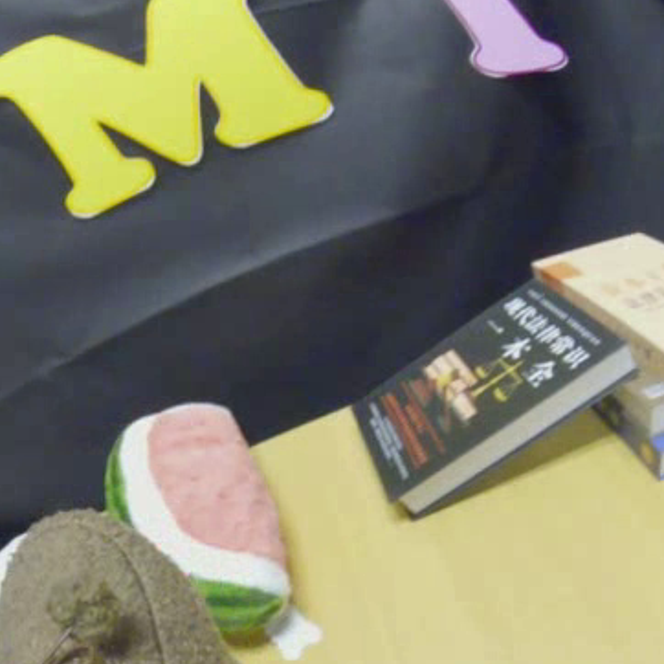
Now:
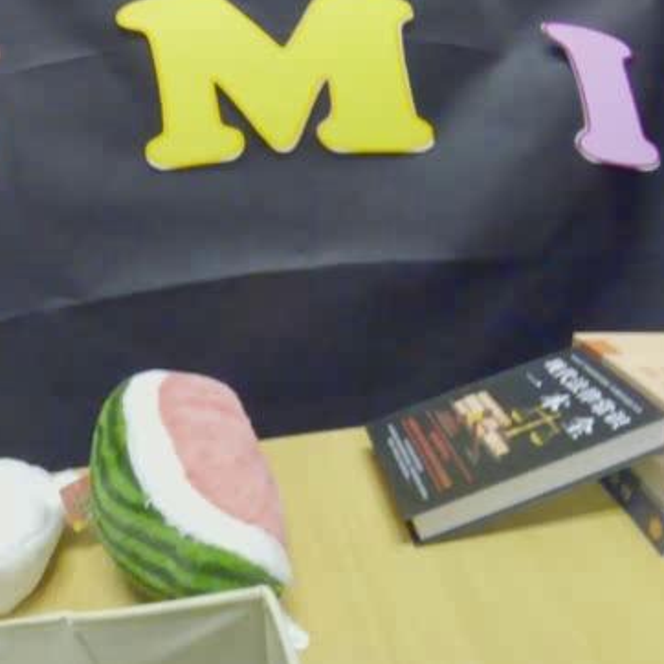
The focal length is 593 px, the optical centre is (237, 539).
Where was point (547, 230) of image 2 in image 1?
[481, 156]
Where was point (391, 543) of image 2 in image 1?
[389, 522]
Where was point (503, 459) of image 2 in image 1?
[472, 422]
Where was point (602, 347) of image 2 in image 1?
[562, 272]
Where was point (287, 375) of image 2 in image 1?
[283, 365]
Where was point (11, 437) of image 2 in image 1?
[60, 484]
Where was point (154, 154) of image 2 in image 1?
[77, 206]
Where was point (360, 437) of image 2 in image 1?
[348, 419]
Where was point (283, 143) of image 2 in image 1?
[189, 157]
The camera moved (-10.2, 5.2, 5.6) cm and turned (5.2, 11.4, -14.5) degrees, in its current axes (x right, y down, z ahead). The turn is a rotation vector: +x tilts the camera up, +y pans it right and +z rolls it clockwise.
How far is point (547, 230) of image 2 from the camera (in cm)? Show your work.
In image 1: (481, 156)
Lens distortion: too large to triangulate
Depth ≈ 60.5 cm
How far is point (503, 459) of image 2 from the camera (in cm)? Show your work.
In image 1: (472, 422)
Lens distortion: too large to triangulate
Depth ≈ 47.3 cm
